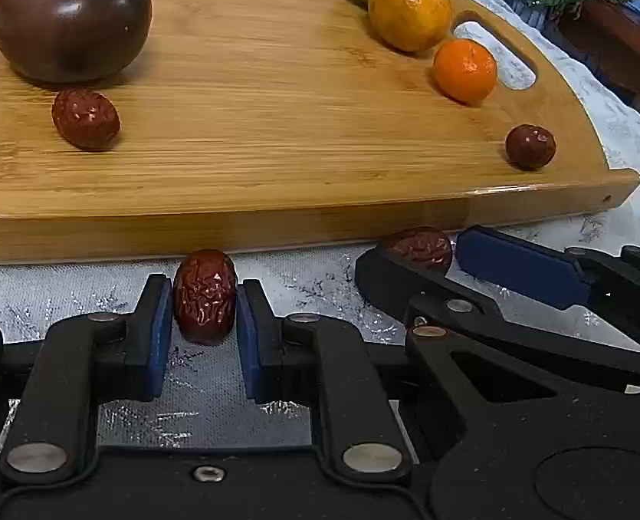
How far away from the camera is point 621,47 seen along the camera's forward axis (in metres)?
0.670

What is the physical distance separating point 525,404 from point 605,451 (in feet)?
0.048

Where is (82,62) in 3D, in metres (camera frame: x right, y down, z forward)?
(-0.087, -0.072, 0.188)

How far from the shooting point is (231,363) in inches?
6.28

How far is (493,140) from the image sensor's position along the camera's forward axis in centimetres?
28.7

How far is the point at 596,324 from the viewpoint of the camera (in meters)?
0.228

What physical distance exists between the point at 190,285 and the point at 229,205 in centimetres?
2.7

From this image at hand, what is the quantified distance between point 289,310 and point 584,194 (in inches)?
6.46

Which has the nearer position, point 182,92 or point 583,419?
point 583,419

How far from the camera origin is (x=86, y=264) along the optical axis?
163 millimetres

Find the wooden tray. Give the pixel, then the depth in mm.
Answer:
(288, 100), 247 mm

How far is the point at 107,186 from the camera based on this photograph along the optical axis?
177mm

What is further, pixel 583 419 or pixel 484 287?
pixel 484 287

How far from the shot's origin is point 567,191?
0.248 metres

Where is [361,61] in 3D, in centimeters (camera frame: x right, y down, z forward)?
(2.5, -10.6, 29.9)

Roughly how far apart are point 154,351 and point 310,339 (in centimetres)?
2.9

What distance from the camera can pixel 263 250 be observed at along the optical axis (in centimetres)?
18.8

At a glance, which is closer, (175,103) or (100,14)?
(100,14)
